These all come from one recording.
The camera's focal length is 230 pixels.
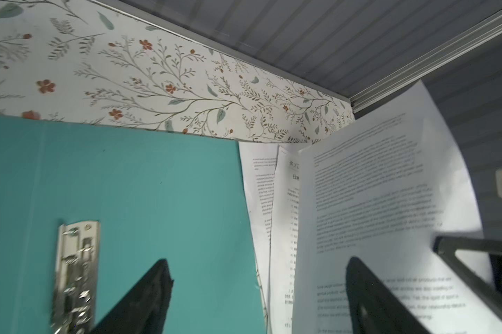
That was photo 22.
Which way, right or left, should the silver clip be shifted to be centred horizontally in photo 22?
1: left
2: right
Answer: 2
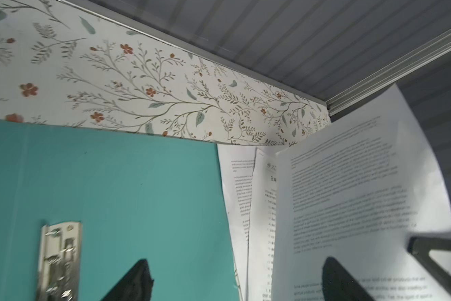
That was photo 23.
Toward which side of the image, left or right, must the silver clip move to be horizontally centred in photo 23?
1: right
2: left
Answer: 1
